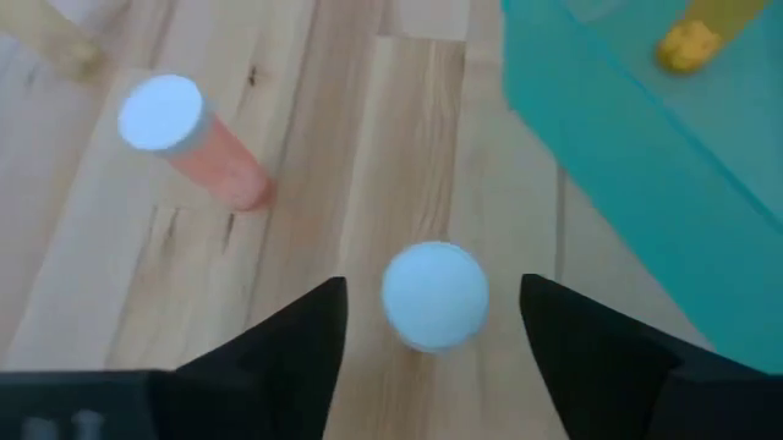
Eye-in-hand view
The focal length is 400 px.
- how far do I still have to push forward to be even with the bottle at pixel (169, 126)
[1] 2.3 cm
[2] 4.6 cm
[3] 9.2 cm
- [1]
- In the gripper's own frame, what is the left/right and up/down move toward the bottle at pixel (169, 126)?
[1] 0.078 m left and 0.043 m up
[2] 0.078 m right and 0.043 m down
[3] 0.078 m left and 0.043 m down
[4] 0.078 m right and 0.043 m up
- [1]
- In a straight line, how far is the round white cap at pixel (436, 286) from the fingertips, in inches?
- 0.5 in.
